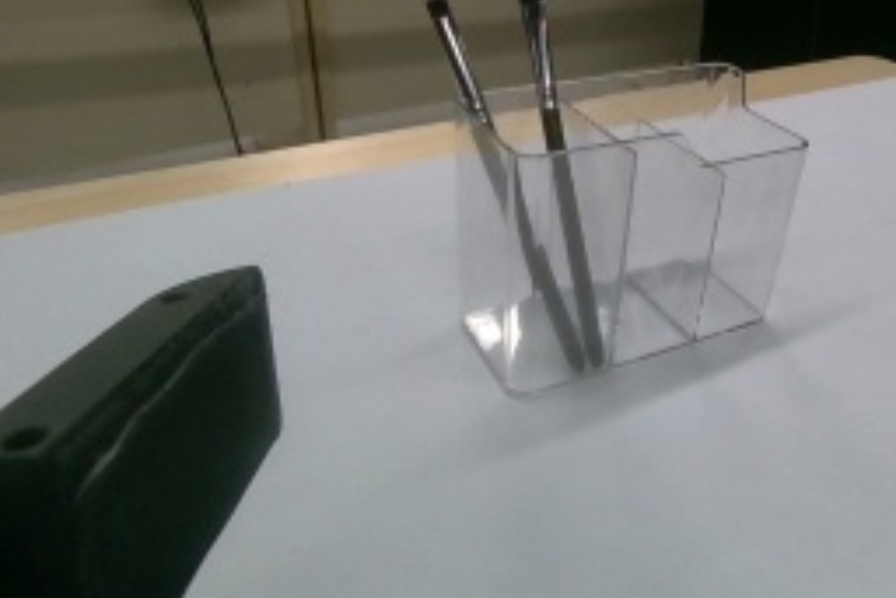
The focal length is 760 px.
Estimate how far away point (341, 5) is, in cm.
147.5
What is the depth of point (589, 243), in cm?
26.2
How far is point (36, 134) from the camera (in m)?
1.283
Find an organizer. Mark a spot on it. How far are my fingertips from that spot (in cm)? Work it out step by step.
Where the fingertips would meet: at (623, 288), depth: about 11.2 cm
Organizer: at (635, 222), depth: about 26.8 cm
Forward = object depth - fingertip depth = 26.8 - 11.2 = 15.6 cm
Right of the fingertips: about 1.9 cm
Down from the fingertips: about -1.4 cm
Straight-line distance = sqrt(forward^2 + right^2 + down^2) = sqrt(15.6^2 + 1.9^2 + (-1.4)^2) = 15.8 cm
